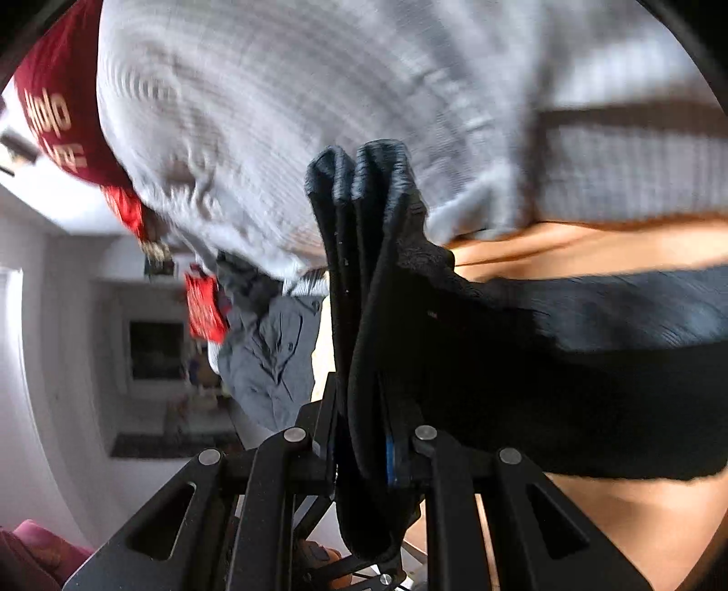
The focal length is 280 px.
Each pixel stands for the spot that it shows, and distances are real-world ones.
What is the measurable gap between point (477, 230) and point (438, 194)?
6.2 cm

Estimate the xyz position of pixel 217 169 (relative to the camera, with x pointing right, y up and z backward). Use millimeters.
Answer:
(-230, 228, -371)

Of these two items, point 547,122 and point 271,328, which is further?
point 271,328

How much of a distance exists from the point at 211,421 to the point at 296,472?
4.326 meters

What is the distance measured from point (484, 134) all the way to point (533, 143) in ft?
0.124

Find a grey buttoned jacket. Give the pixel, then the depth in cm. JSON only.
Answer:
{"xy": [269, 355], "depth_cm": 78.2}

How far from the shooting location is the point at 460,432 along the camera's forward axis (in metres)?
0.186

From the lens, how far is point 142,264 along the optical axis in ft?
7.848

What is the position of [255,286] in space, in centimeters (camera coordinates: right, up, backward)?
(-30.2, 7.0, -78.0)

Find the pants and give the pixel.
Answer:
[569,364]

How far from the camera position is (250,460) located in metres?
0.069

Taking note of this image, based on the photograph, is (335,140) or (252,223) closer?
(335,140)

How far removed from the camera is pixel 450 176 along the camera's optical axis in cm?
22.2

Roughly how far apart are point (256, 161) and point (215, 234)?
0.352 meters

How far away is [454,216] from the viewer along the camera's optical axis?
0.863 ft

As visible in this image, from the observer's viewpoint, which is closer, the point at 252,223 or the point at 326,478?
the point at 326,478

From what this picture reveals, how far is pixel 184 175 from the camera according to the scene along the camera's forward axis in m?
0.392

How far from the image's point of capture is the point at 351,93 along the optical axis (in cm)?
17.8

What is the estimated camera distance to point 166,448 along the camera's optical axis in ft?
9.355
